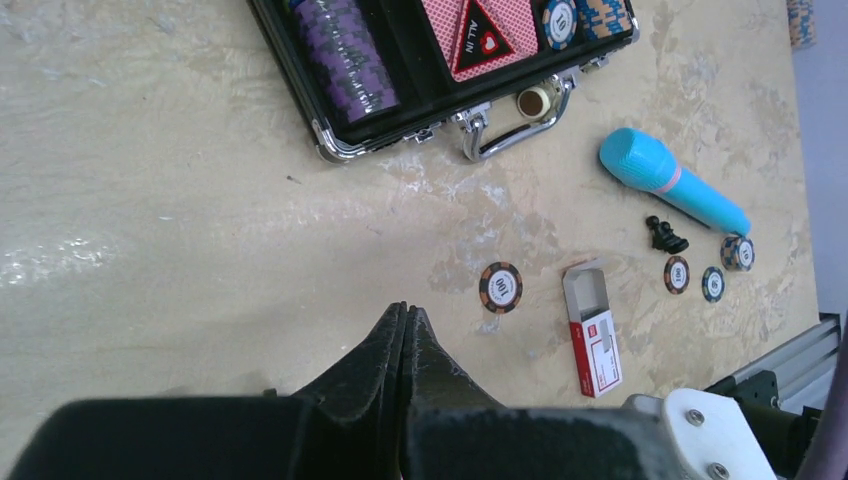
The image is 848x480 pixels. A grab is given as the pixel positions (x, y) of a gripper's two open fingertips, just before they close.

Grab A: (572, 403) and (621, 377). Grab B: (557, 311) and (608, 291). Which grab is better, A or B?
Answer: B

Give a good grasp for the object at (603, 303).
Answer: [[550, 312], [616, 313]]

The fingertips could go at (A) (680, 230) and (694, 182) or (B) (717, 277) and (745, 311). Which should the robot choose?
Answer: A

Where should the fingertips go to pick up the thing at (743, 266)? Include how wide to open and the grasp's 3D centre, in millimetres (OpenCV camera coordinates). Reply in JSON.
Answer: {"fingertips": [[716, 242], [744, 279]], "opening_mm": 72, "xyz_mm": [341, 20, 484]}

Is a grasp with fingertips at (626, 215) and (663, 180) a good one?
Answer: No

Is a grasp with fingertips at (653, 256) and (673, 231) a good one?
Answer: Yes

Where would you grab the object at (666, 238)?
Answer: [[647, 265], [682, 230]]

